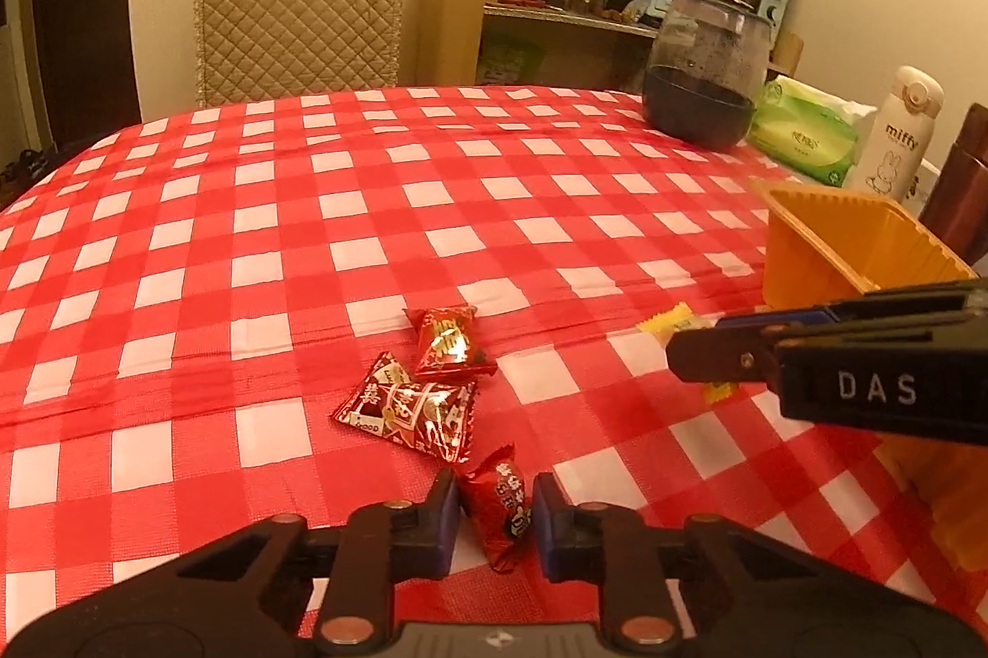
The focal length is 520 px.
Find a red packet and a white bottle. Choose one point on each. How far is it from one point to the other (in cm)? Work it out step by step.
Red packet: at (429, 418), depth ≈ 17.7 cm
White bottle: at (899, 138), depth ≈ 36.9 cm
Offset across the image ≈ 50.0 cm
Depth offset = 36.9 − 17.7 = 19.2 cm
Total distance = √(offset across the image² + depth offset²) = √(50.0² + 19.2²) = 53.6 cm
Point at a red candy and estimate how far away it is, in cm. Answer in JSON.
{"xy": [494, 489], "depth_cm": 14.3}
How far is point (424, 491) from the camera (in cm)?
17.0
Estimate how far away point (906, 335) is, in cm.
8.8
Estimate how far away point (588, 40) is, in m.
1.22
